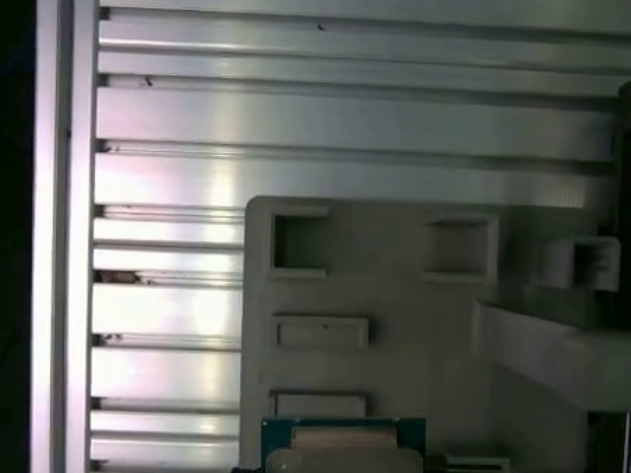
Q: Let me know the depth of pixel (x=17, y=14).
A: 1.140 m
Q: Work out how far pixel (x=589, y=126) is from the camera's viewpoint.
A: 0.348 m
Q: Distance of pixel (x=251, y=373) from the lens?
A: 0.329 m
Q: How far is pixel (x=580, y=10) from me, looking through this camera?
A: 0.350 m
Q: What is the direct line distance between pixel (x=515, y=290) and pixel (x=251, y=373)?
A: 0.169 m
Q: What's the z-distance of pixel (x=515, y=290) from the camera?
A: 0.338 m
